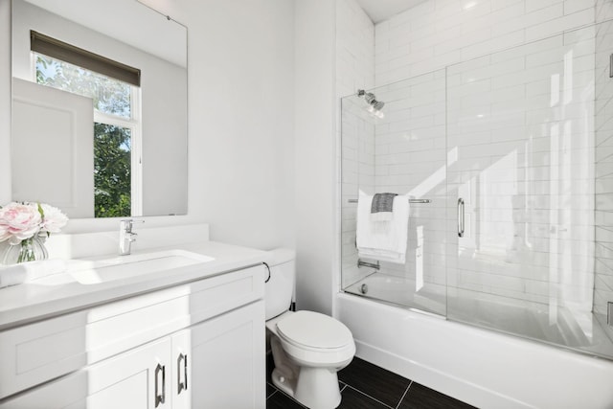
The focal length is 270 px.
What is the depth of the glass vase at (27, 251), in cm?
90.8
